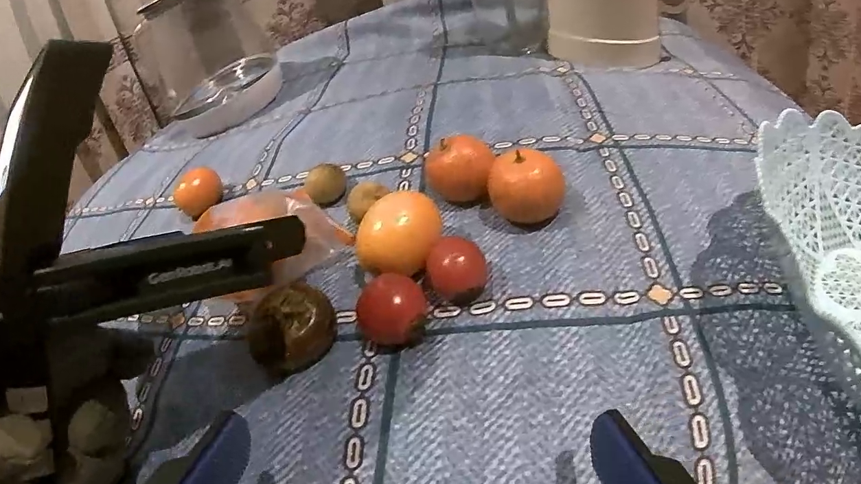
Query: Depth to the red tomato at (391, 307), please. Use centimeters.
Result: About 16.7 centimeters.
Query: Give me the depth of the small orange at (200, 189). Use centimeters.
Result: That's 28.8 centimeters.
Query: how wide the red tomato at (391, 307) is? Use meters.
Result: It's about 0.029 meters across.
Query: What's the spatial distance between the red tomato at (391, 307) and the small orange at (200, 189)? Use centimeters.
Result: About 21.6 centimeters, straight-line.
